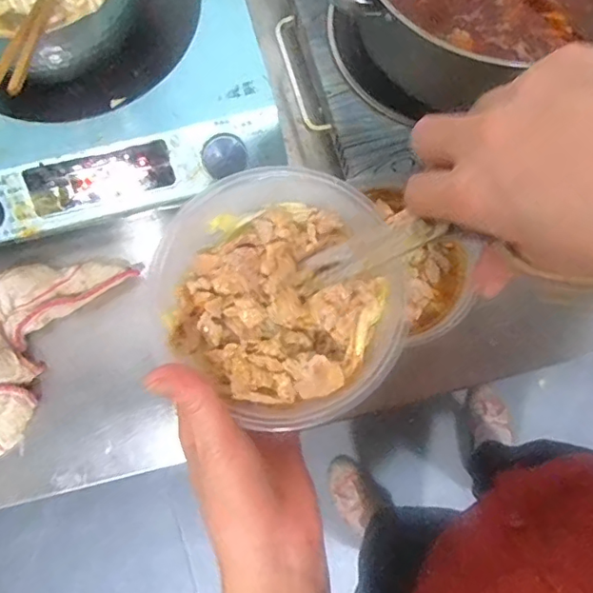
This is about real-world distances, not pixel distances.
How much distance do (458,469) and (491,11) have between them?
0.99 m

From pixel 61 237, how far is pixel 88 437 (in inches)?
7.07

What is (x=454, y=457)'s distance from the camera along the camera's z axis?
47.70 inches

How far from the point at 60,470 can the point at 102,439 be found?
46mm

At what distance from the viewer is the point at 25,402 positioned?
0.47 metres

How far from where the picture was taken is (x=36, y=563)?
4.046 feet

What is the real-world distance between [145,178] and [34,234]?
0.11 m

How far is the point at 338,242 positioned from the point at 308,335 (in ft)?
0.19

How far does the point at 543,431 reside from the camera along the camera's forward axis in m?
1.32

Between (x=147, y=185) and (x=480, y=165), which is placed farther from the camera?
(x=147, y=185)

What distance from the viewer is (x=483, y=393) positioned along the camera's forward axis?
4.003ft

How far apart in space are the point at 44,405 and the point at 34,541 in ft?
3.16

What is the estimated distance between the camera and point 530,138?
200 millimetres

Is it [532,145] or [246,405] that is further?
[246,405]

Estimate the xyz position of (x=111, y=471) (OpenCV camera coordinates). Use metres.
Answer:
(-0.160, 0.150, 0.483)

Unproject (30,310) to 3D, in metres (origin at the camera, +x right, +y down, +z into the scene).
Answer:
(-0.235, 0.012, 0.484)

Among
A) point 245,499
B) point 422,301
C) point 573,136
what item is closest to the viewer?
point 573,136

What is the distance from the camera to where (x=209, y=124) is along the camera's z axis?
483 mm

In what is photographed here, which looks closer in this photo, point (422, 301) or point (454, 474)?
point (422, 301)

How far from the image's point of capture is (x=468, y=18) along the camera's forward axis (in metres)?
0.44

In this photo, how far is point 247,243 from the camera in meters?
0.32

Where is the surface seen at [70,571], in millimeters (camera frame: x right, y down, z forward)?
(-506, 613, 1265)

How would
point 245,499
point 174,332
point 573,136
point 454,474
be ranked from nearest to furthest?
point 573,136
point 245,499
point 174,332
point 454,474
